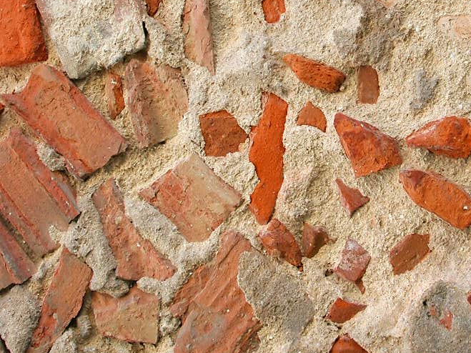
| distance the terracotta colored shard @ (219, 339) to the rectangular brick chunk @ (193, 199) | 11.3 cm |
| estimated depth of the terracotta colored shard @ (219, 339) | 103.2 cm |
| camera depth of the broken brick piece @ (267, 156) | 104.1 cm |
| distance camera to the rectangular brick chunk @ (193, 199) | 105.3 cm |
